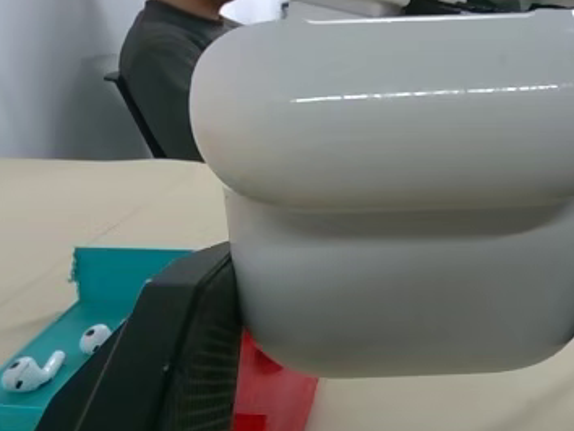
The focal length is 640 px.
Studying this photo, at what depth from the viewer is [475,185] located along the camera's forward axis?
0.072 metres

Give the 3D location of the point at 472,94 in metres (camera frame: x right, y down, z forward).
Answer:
(0.021, -0.014, 0.070)

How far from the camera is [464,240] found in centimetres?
7.9

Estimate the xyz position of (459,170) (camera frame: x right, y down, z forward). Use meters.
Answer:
(0.020, -0.005, 0.072)

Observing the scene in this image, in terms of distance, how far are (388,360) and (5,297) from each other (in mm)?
438

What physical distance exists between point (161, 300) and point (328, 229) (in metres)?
0.022

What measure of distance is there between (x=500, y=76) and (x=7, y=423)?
0.240m

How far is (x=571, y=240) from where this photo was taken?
0.255ft

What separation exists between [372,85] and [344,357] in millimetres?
38

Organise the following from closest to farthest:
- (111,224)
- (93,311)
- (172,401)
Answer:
1. (172,401)
2. (93,311)
3. (111,224)

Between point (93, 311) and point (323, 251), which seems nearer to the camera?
point (323, 251)

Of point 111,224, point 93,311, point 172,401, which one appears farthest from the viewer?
point 111,224

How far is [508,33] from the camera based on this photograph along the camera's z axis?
73 millimetres

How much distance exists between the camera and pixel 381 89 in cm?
7.2

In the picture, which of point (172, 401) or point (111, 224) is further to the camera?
point (111, 224)

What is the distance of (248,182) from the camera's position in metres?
0.078

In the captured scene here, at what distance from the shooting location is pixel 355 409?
0.303 meters

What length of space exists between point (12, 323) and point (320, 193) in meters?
0.402

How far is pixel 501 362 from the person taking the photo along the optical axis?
8.4cm

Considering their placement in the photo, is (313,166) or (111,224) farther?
(111,224)

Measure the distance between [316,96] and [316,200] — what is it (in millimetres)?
12

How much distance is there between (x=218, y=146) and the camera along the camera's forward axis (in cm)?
7.7

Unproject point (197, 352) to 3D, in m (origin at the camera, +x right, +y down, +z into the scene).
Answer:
(-0.010, 0.015, 0.073)
